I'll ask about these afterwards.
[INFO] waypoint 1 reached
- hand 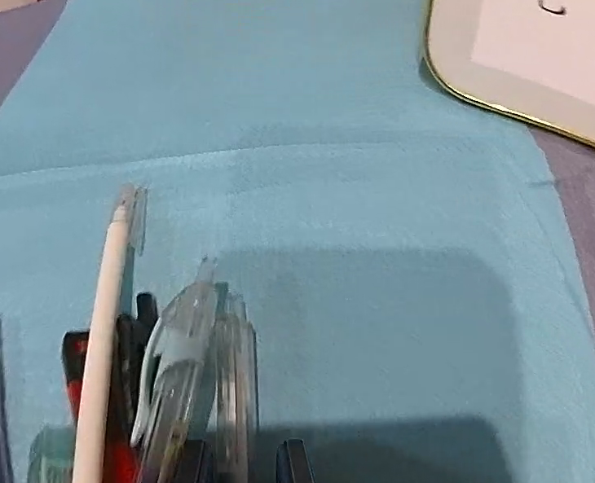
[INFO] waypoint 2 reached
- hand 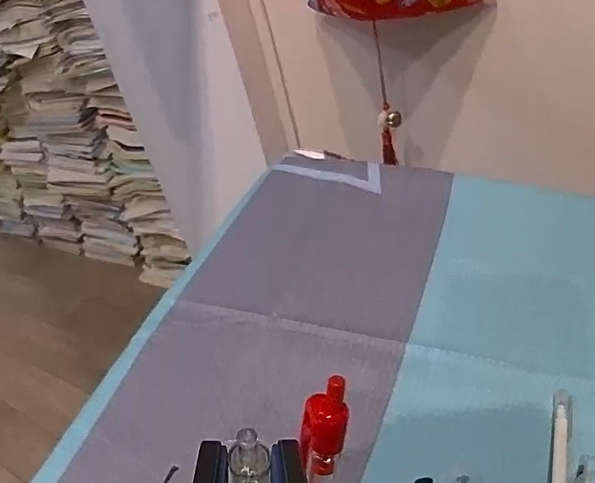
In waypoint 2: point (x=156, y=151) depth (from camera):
79 centimetres
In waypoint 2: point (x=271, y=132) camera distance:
71 centimetres
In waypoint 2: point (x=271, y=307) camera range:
33 centimetres
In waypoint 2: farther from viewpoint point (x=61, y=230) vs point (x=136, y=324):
Point (x=61, y=230)
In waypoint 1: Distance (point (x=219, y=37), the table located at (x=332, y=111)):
8 centimetres
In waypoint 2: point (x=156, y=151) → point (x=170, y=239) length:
32 centimetres
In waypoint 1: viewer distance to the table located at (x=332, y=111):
20 centimetres
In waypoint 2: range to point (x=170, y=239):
108 centimetres
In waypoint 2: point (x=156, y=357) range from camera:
32 centimetres
